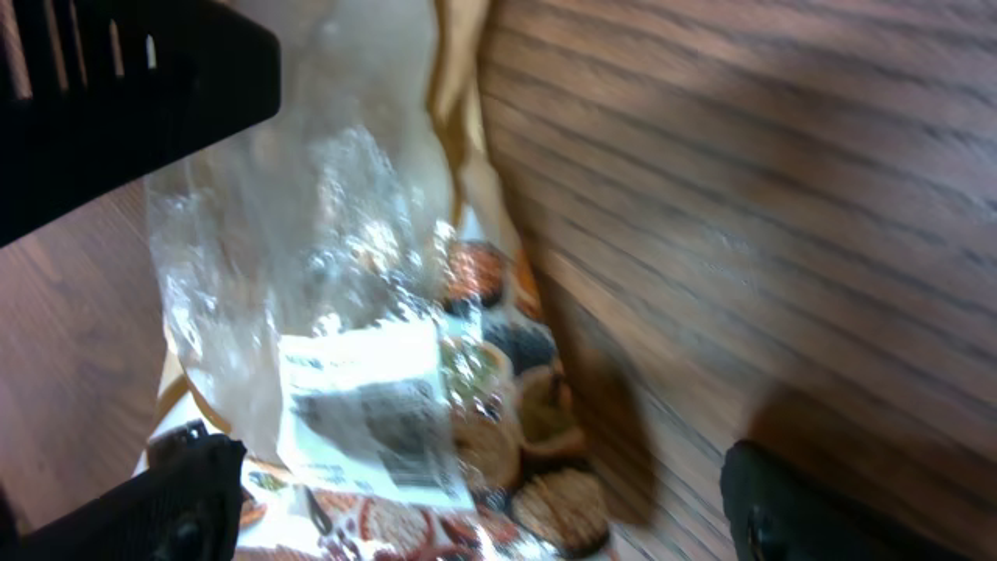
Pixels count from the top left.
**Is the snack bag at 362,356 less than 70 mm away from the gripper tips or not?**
yes

